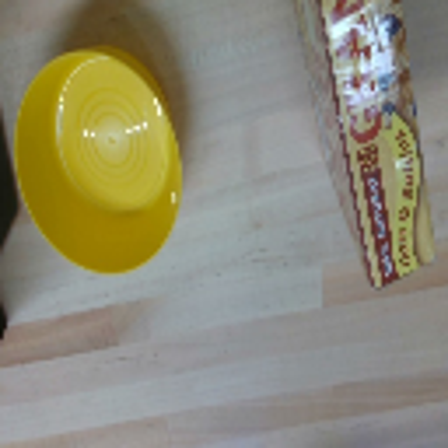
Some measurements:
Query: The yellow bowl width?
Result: 122 mm
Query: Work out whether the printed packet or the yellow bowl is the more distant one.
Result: the yellow bowl
